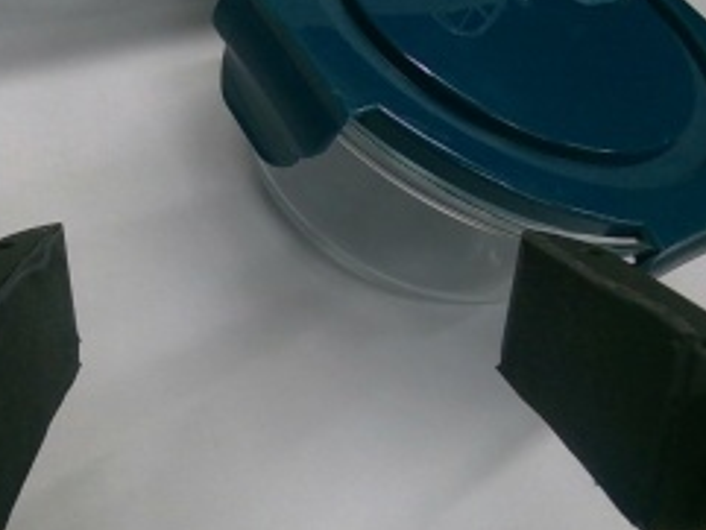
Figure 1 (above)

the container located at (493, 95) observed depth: 6 inches
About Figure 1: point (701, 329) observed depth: 3 inches
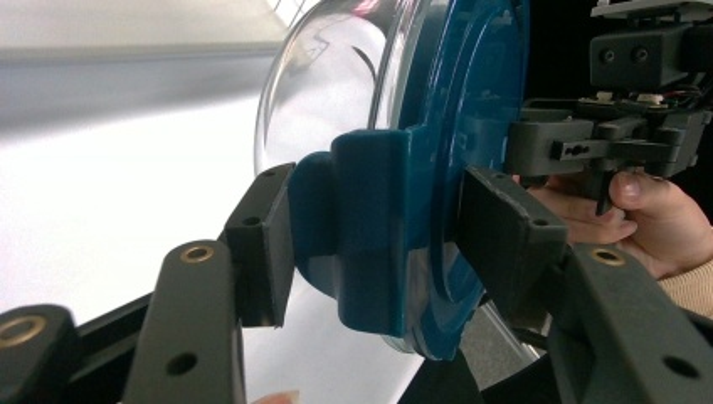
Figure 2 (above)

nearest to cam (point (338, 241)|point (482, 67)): Point (338, 241)
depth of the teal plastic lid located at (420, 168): 4 inches
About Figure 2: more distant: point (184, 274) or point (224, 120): Point (224, 120)
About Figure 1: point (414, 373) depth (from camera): 7 inches
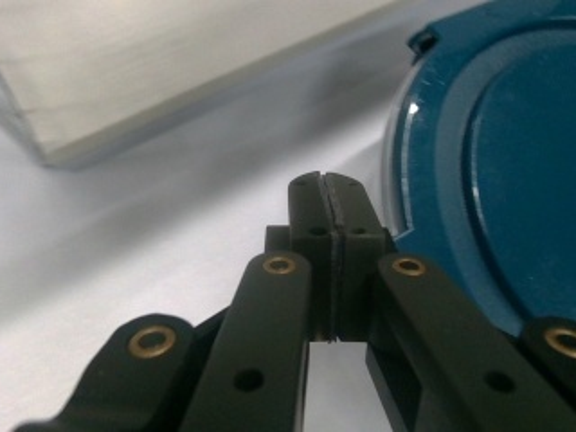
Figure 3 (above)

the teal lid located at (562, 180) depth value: 5 inches
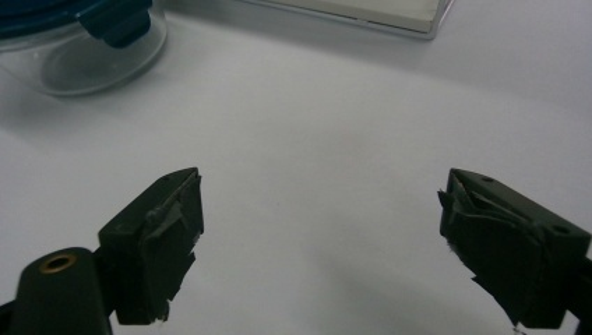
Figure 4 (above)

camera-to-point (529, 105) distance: 8 inches
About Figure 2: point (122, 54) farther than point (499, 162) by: 3 inches
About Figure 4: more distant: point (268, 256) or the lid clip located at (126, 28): The lid clip located at (126, 28)
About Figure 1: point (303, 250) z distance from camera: 8 inches
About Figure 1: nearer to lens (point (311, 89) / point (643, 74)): Point (311, 89)
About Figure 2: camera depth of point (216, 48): 12 inches
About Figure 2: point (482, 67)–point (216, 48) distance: 10 inches
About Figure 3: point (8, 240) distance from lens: 6 inches
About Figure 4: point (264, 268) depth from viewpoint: 6 inches
